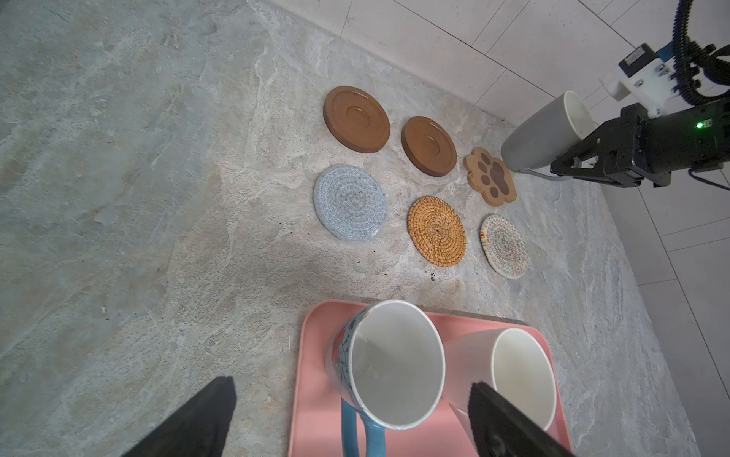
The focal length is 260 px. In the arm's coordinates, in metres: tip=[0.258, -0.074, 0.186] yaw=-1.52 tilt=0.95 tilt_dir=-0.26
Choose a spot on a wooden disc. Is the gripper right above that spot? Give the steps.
Wooden disc: at (356, 118)
Where the gripper would land: (276, 376)
Error right in the image ~ 0.081 m
Error up in the image ~ 0.335 m
Image right, in the arm's axes = (cos(yaw), sin(yaw)) = (cos(-1.52), sin(-1.52)) = (0.051, -0.999)
Image up, in the arm's axes = (-sin(yaw), cos(yaw)) = (0.999, 0.051)
Move = error right * image right + error up * image up = 0.081 * (0.051, -0.999) + 0.335 * (0.999, 0.051) = (0.339, -0.064) m
Target = tip + move = (0.258, -0.074) + (0.339, -0.064) = (0.597, -0.138) m
Distance to move = sqrt(0.339**2 + (-0.064)**2) = 0.345 m
Lined up (within 0.02 m)? 0.345 >= 0.02, so no
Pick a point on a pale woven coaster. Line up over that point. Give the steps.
Pale woven coaster: at (434, 224)
Where the gripper would land: (276, 376)
Error right in the image ~ 0.214 m
Error up in the image ~ 0.190 m
Image right, in the arm's axes = (cos(yaw), sin(yaw)) = (cos(-1.52), sin(-1.52)) = (0.051, -0.999)
Image up, in the arm's axes = (-sin(yaw), cos(yaw)) = (0.999, 0.051)
Move = error right * image right + error up * image up = 0.214 * (0.051, -0.999) + 0.190 * (0.999, 0.051) = (0.201, -0.204) m
Target = tip + move = (0.258, -0.074) + (0.201, -0.204) = (0.459, -0.278) m
Distance to move = sqrt(0.201**2 + (-0.204)**2) = 0.286 m
Lined up already (within 0.02 m)? 0.286 >= 0.02, so no
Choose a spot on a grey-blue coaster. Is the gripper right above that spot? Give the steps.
Grey-blue coaster: at (348, 194)
Where the gripper would land: (276, 376)
Error right in the image ~ 0.069 m
Error up in the image ~ 0.205 m
Image right, in the arm's axes = (cos(yaw), sin(yaw)) = (cos(-1.52), sin(-1.52)) = (0.051, -0.999)
Image up, in the arm's axes = (-sin(yaw), cos(yaw)) = (0.999, 0.051)
Move = error right * image right + error up * image up = 0.069 * (0.051, -0.999) + 0.205 * (0.999, 0.051) = (0.208, -0.058) m
Target = tip + move = (0.258, -0.074) + (0.208, -0.058) = (0.466, -0.132) m
Distance to move = sqrt(0.208**2 + (-0.058)**2) = 0.216 m
Lined up (within 0.02 m)? 0.216 >= 0.02, so no
